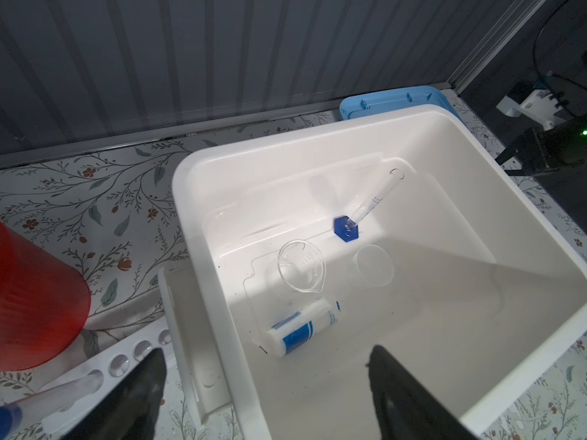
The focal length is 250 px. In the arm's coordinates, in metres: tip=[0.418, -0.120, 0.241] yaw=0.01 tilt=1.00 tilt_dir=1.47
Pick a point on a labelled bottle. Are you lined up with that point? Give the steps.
Labelled bottle: pixel (303, 328)
Going straight down, the gripper lands at: (249, 366)
Offset right in the image ≈ 0.076 m
Offset up in the image ≈ 0.037 m
Image right, in the arm's axes = (cos(yaw), sin(yaw)) = (cos(0.01), sin(0.01)) = (1.000, 0.010)
Image up, in the arm's axes = (-sin(yaw), cos(yaw)) = (-0.010, 1.000)
Move = offset right × image right + offset up × image up = 0.076 × (1.000, 0.010) + 0.037 × (-0.010, 1.000) = (0.076, 0.038) m
Goal = tip + move = (0.418, -0.120) + (0.076, 0.038) = (0.494, -0.082) m
Length of the move = √(0.076² + 0.038²) = 0.085 m
Lined up (within 0.02 m)? 0.085 ≥ 0.02, so no
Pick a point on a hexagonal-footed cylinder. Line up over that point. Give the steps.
Hexagonal-footed cylinder: pixel (343, 231)
Going straight down, the gripper lands at: (249, 366)
Offset right in the image ≈ 0.161 m
Offset up in the image ≈ 0.173 m
Image right, in the arm's axes = (cos(yaw), sin(yaw)) = (cos(0.01), sin(0.01)) = (1.000, 0.010)
Image up, in the arm's axes = (-sin(yaw), cos(yaw)) = (-0.010, 1.000)
Move = offset right × image right + offset up × image up = 0.161 × (1.000, 0.010) + 0.173 × (-0.010, 1.000) = (0.159, 0.175) m
Goal = tip + move = (0.418, -0.120) + (0.159, 0.175) = (0.577, 0.055) m
Length of the move = √(0.159² + 0.175²) = 0.236 m
Lined up before the move (within 0.02 m)? 0.236 ≥ 0.02, so no
